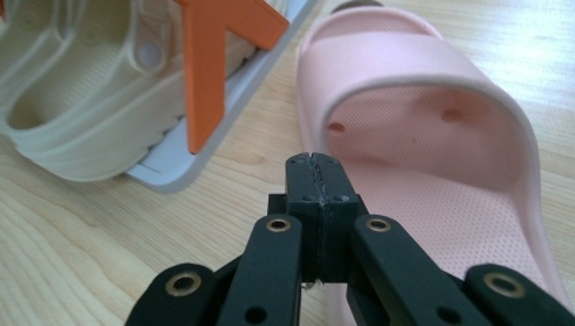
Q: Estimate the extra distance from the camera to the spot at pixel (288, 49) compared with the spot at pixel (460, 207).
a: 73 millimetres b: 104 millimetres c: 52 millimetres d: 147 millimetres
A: b: 104 millimetres
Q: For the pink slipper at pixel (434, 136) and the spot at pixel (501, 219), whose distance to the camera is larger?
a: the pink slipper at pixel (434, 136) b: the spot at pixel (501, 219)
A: a: the pink slipper at pixel (434, 136)
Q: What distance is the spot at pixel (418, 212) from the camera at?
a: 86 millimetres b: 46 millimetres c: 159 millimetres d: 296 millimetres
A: c: 159 millimetres
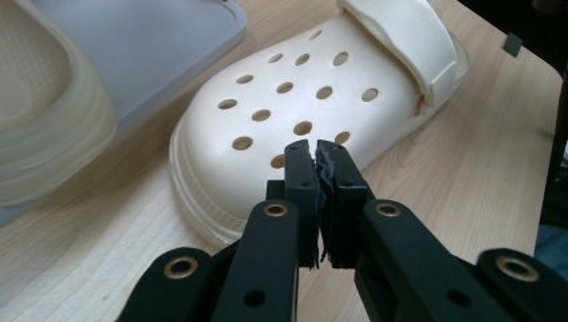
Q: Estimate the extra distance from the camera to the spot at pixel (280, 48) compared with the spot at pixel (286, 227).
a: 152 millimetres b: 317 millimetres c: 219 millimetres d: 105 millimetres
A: d: 105 millimetres
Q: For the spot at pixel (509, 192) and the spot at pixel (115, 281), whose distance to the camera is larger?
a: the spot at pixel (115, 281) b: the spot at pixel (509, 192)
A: b: the spot at pixel (509, 192)
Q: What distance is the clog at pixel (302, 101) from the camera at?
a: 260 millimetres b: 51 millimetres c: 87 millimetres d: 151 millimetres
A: d: 151 millimetres
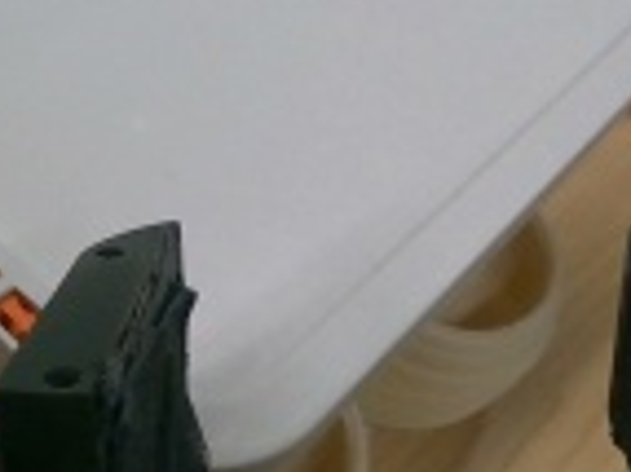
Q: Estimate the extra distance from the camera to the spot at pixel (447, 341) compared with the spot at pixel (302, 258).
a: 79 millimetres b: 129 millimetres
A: b: 129 millimetres
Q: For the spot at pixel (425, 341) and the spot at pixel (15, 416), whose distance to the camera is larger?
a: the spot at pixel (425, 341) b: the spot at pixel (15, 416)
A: a: the spot at pixel (425, 341)
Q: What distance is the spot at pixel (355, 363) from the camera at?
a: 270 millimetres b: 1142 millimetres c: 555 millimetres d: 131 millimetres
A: d: 131 millimetres
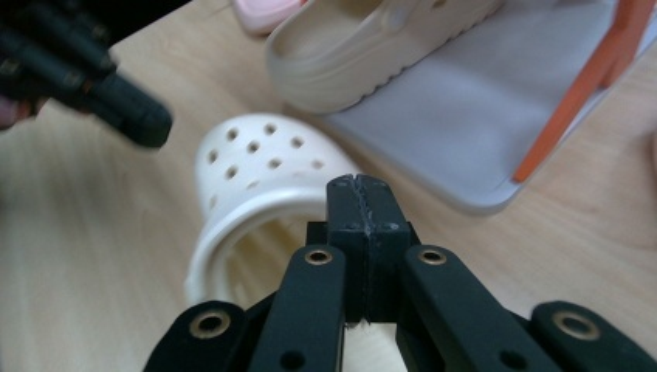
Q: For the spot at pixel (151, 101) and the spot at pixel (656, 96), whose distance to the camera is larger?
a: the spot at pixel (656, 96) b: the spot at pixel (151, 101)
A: a: the spot at pixel (656, 96)
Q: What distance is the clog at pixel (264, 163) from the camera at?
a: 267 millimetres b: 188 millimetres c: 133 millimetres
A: b: 188 millimetres
